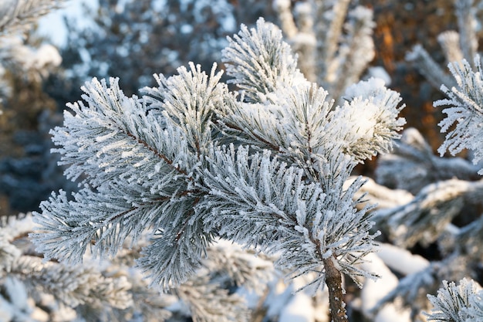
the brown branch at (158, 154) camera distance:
0.731 metres.
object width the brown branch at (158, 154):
0.005 metres.
